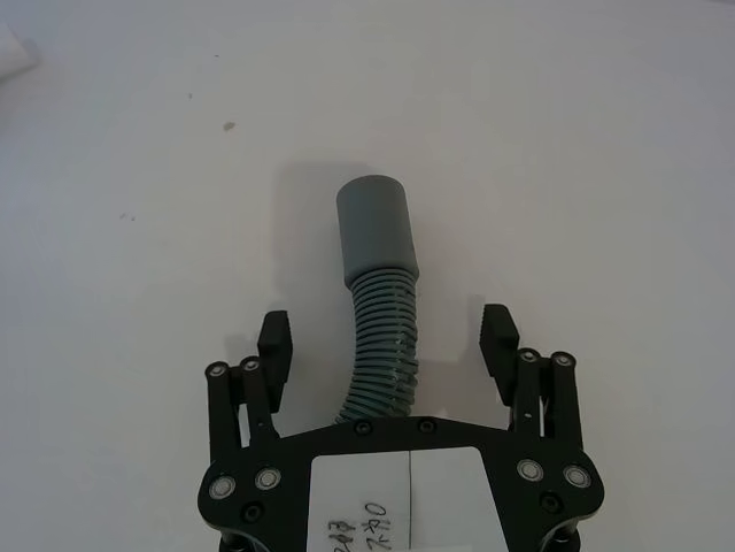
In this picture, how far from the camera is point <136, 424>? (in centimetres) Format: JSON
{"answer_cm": 16.8}
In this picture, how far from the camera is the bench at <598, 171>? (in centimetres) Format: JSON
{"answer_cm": 21.5}
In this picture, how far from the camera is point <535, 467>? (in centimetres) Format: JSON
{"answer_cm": 10.7}
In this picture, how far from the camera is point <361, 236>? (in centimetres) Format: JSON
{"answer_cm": 16.1}
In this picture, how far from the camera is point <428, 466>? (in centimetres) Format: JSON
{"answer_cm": 10.7}
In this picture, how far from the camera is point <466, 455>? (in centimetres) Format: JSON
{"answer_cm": 11.0}
